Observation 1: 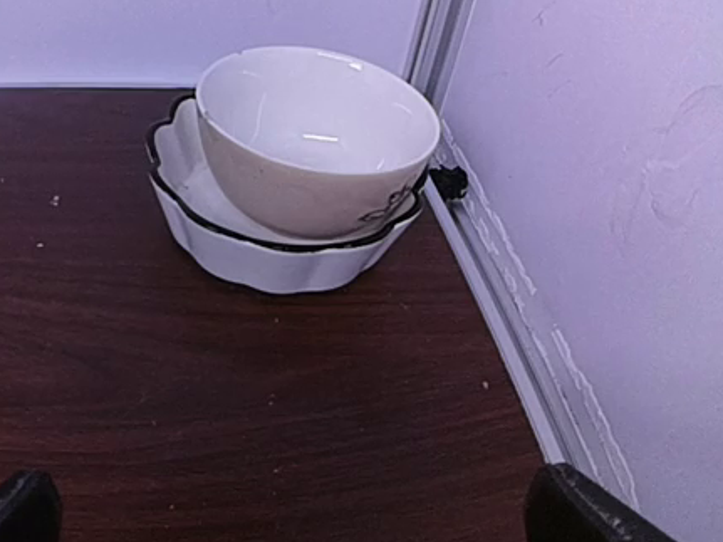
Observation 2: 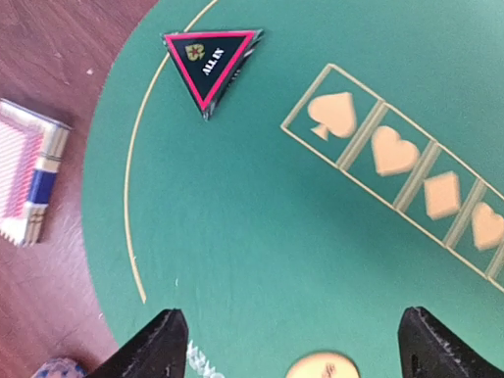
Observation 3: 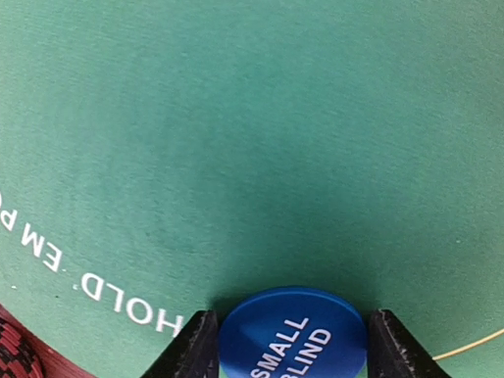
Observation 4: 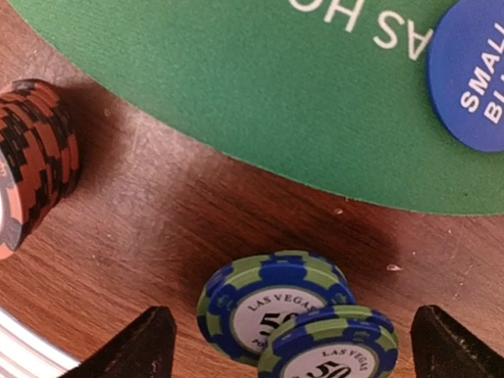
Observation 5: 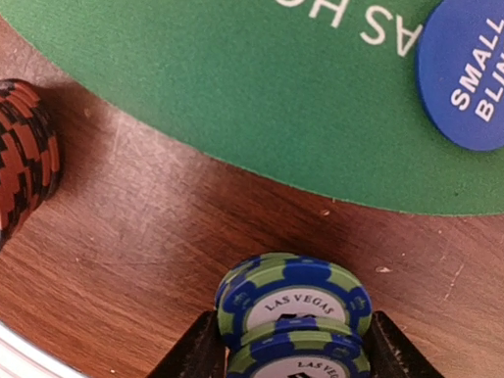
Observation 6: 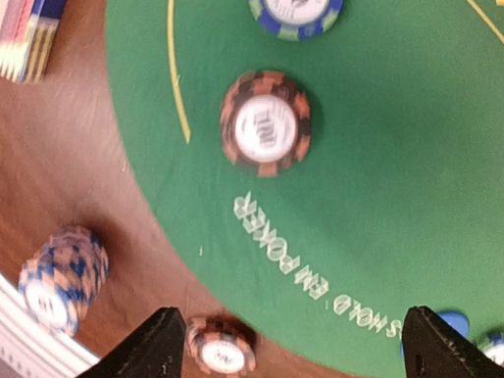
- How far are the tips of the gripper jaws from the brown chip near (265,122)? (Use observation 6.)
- 0.084 meters.
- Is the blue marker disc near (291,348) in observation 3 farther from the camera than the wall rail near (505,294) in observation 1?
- No.
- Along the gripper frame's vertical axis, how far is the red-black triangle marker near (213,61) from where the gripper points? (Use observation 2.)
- 0.059 meters up.
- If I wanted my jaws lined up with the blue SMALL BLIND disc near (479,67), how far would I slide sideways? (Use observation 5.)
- 0.052 meters to the right.
